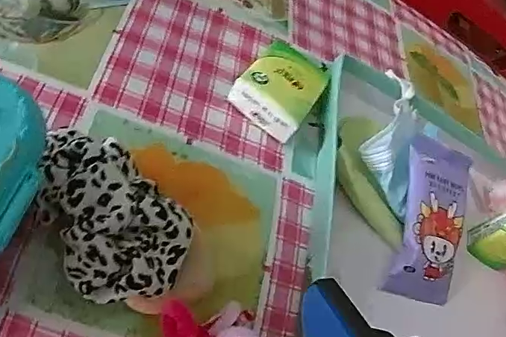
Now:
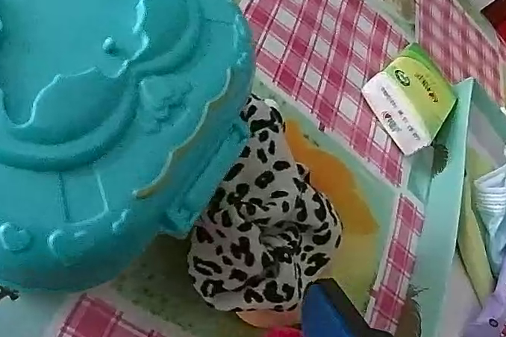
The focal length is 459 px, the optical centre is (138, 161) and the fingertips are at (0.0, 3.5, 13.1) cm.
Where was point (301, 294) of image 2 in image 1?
[165, 280]
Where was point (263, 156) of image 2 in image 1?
[97, 183]
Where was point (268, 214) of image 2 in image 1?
[105, 224]
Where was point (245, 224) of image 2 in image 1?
[88, 235]
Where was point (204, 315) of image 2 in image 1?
[106, 312]
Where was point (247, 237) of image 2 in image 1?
[95, 245]
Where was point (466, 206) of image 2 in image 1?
[347, 171]
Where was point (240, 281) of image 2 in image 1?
[104, 278]
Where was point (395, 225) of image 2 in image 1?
[280, 206]
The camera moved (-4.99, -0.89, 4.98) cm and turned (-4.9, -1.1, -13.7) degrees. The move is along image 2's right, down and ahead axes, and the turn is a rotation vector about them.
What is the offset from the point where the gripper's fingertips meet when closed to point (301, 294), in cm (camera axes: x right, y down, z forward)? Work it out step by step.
Same point in image 1: (165, 280)
Lens distortion: too large to triangulate
Depth ≈ 14.2 cm
Right of the camera ≈ 5.5 cm
Down from the camera ≈ 4.4 cm
From the fingertips = (right, down, depth) - fingertips = (5.5, 4.4, 14.2) - (0.0, 3.5, 13.1) = (5.5, 0.9, 1.1) cm
Between the fingers? no
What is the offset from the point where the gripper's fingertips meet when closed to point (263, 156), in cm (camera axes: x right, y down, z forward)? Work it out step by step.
Same point in image 1: (97, 183)
Lens distortion: small
Without the rotation = (97, 183) rotated by (4.9, 1.1, 13.7) degrees = (106, 135)
Shift in x = 106 - 263 = -157 px
Pixels from centre = 106 - 138 = -32 px
Depth = (focal length · move right - pixels from centre · move ahead) / shift = (459 · (-4.99) - (-32) · 4.98) / (-157) = (-2290.41 - (-159.36)) / (-157) = -2131.05 / (-157) = 13.6 cm
Right of the camera = (x - centre x) · depth / focal length = (263 - 138) · 13.6 / 459 = 3.7 cm
Down from the camera = (y - centre y) · depth / focal length = (156 - 161) · 13.6 / 459 = -0.1 cm
From the fingertips = (right, down, depth) - fingertips = (3.7, -0.1, 13.6) - (0.0, 3.5, 13.1) = (3.7, -3.6, 0.5) cm
Between the fingers? no
